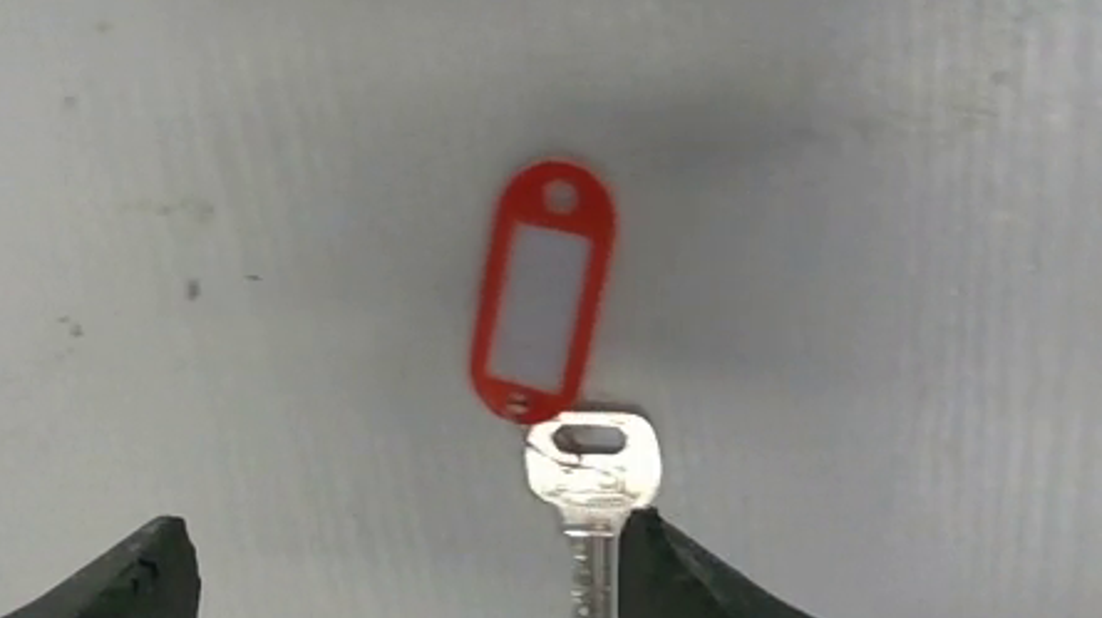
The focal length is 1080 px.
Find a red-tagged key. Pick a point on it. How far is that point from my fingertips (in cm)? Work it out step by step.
Where the fingertips would meet: pixel (404, 532), depth ≈ 14.9 cm
Red-tagged key: pixel (554, 222), depth ≈ 18.8 cm
Forward = object depth - fingertip depth = 18.8 - 14.9 = 3.9 cm
Right of the fingertips ≈ 2.6 cm
Down from the fingertips ≈ -5.0 cm
Total distance = √(forward² + right² + down²) = √(3.9² + 2.6² + (-5.0)²) = 6.9 cm
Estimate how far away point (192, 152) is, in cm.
20.4
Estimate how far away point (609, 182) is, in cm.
18.3
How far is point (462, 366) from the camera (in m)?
0.203
